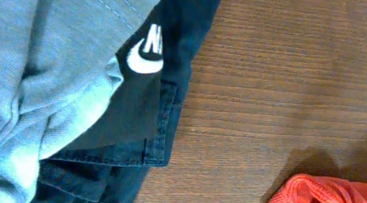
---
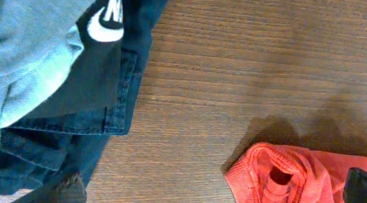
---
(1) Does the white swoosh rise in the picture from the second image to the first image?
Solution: no
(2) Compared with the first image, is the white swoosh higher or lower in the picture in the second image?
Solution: higher
